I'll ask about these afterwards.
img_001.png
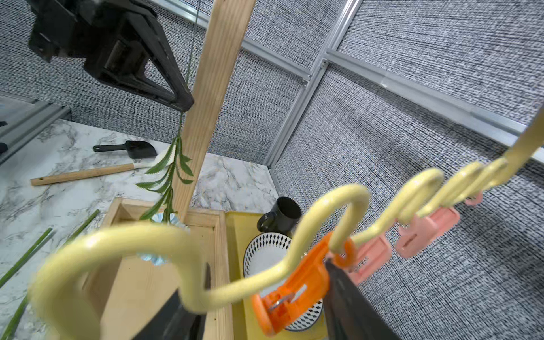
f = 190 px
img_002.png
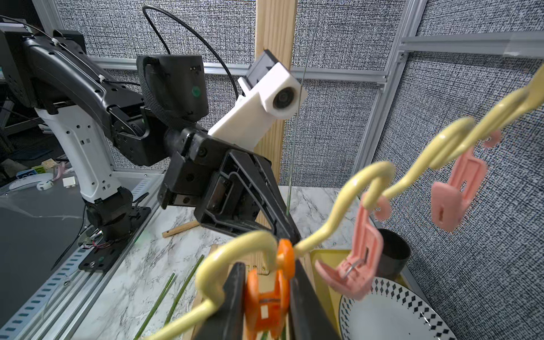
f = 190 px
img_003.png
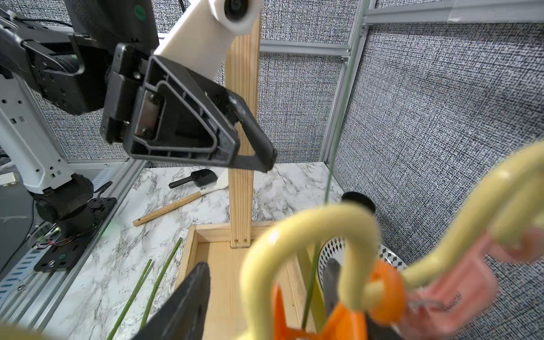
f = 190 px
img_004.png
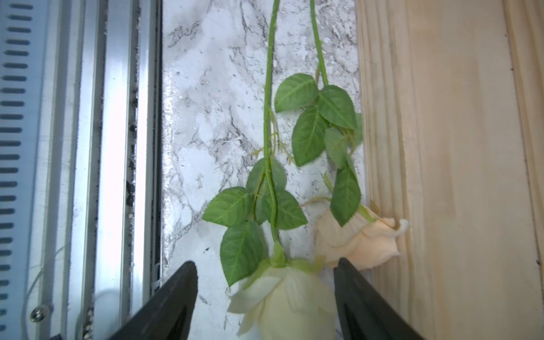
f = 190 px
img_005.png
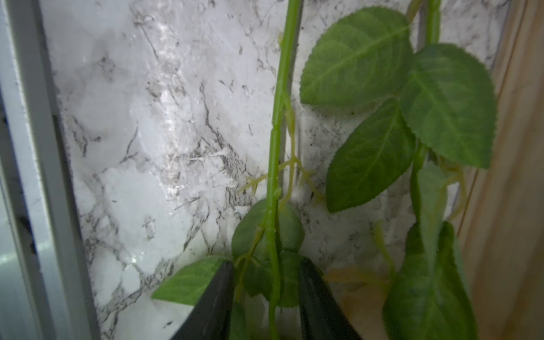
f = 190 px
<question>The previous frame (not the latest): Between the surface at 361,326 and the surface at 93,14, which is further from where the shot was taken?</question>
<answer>The surface at 93,14.</answer>
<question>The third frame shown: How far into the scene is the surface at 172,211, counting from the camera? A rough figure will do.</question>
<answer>Approximately 55 centimetres.</answer>
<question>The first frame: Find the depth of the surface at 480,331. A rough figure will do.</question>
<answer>Approximately 26 centimetres.</answer>
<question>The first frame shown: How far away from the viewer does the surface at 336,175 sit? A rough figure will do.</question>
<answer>Approximately 58 centimetres.</answer>
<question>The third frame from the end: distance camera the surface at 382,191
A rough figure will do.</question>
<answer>Approximately 56 centimetres.</answer>
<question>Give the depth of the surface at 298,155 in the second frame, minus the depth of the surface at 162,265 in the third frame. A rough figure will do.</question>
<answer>34 centimetres.</answer>
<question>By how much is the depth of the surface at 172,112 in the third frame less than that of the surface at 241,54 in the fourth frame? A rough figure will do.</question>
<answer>7 centimetres.</answer>
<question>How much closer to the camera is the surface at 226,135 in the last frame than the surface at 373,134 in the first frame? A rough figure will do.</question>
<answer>39 centimetres.</answer>
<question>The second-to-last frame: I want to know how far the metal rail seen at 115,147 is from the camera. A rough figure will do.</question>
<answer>Approximately 18 centimetres.</answer>
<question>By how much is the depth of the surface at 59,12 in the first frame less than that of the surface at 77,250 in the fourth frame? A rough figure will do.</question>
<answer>3 centimetres.</answer>
